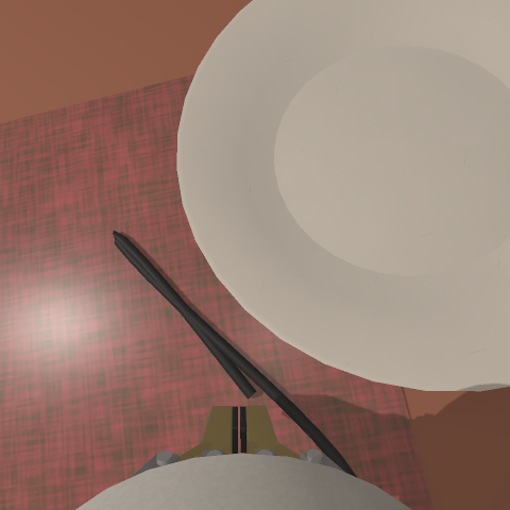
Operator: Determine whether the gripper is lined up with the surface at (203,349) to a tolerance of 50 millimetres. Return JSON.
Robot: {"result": true}
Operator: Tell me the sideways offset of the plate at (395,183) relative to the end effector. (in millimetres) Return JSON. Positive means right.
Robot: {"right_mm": 83}
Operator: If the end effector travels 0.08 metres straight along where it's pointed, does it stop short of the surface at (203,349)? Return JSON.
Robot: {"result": false}
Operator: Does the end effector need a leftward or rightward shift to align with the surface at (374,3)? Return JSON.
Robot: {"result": "right"}
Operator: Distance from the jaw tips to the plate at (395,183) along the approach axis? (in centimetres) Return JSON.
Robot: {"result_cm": 4.9}
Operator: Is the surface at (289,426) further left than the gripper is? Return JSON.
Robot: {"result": false}
